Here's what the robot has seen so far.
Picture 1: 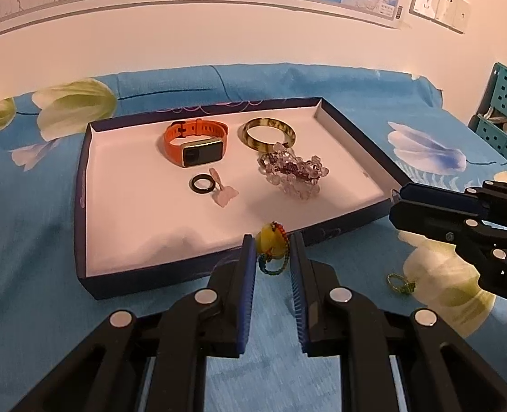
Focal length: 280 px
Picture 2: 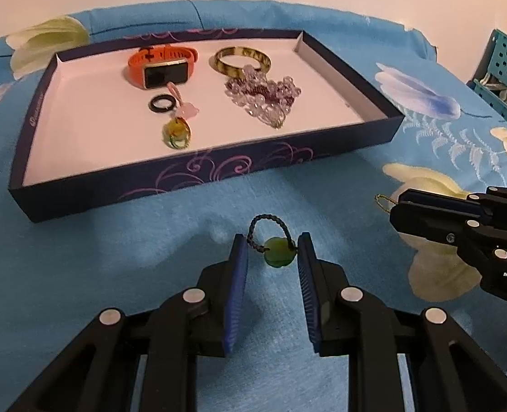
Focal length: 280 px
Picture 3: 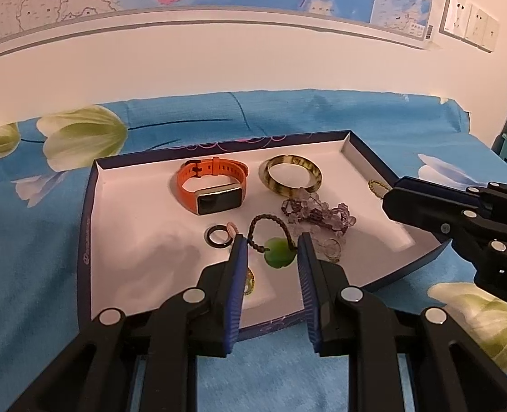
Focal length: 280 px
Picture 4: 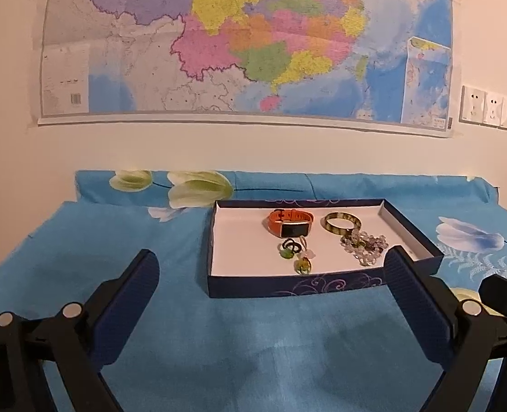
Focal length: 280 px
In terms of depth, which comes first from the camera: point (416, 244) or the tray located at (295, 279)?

The tray located at (295, 279)

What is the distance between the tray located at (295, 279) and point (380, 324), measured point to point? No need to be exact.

10 centimetres

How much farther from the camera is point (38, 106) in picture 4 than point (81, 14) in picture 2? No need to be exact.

20 centimetres

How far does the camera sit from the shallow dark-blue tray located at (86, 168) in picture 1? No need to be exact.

22 centimetres

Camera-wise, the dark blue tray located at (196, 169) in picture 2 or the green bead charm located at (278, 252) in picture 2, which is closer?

The green bead charm

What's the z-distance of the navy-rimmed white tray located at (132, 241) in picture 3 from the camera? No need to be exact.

22 centimetres

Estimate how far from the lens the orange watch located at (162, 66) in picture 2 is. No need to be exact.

21 centimetres

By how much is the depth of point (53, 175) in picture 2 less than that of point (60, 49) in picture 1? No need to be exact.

10 centimetres

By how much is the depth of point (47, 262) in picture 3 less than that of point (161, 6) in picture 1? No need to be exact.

8 centimetres

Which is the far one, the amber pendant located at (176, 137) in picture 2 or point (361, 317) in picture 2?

The amber pendant located at (176, 137) in picture 2

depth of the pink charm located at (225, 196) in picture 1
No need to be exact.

24 centimetres

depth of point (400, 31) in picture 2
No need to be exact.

43 centimetres

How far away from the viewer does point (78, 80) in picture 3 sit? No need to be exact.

26 centimetres

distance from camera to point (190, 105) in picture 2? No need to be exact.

20 centimetres

